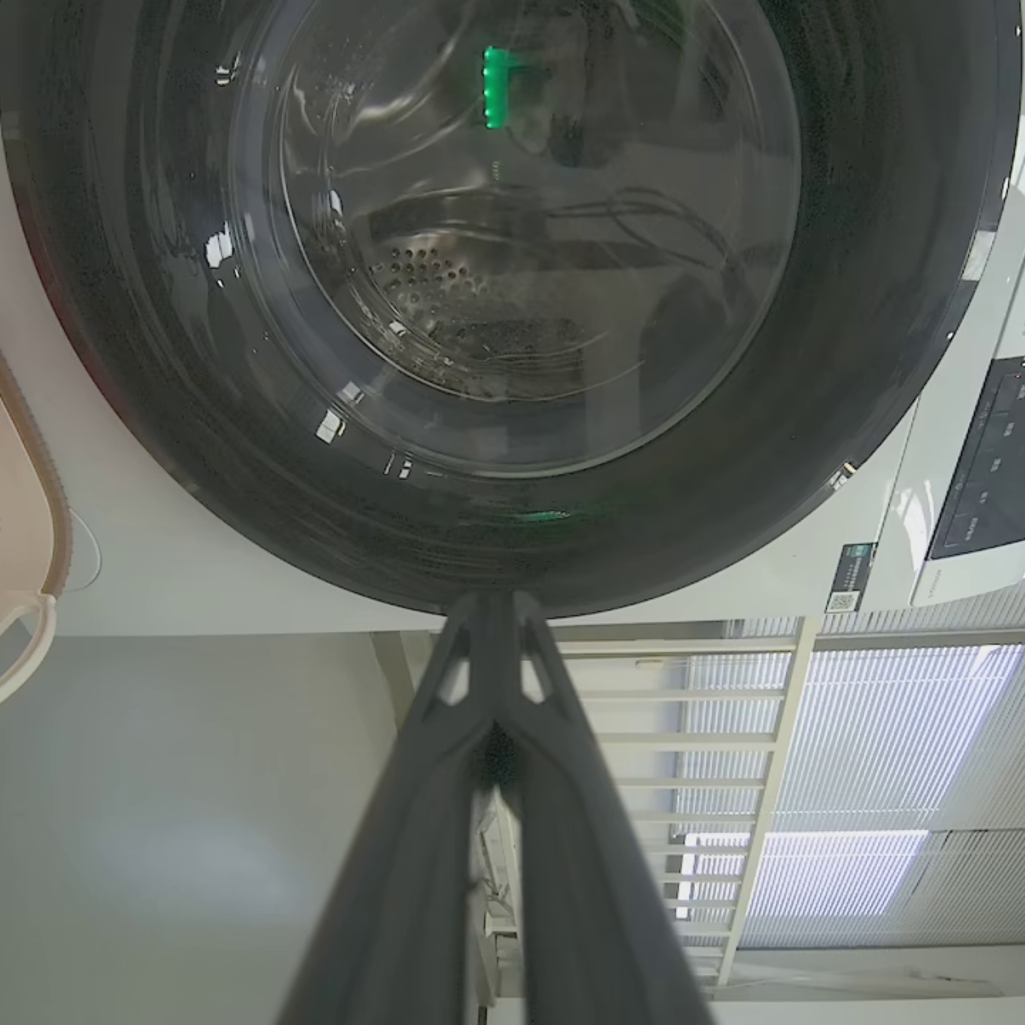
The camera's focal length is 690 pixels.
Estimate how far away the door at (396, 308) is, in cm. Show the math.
Actual span ≈ 48.7 cm
Edge pixels: (53, 308), (965, 308)
Span in the image = 965 − 53 = 912 px
Distance from the camera = focal length × actual span / span in the image = 690 × 48.7 / 912 = 36.8 cm
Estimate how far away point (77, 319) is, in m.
0.380
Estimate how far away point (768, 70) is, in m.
0.328
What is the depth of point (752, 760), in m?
2.016
